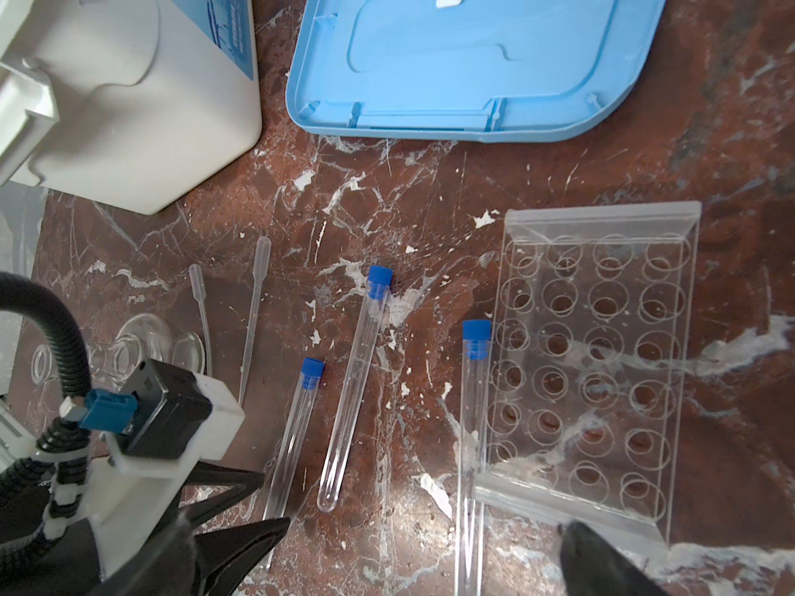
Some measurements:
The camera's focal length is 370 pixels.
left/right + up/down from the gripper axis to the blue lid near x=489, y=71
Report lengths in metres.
right 0.08; up 0.12
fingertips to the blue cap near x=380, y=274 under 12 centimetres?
No
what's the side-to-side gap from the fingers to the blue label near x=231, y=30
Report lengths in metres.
left 0.11
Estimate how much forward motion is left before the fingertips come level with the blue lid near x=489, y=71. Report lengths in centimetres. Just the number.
21
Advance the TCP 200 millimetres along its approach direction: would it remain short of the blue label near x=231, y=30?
Yes
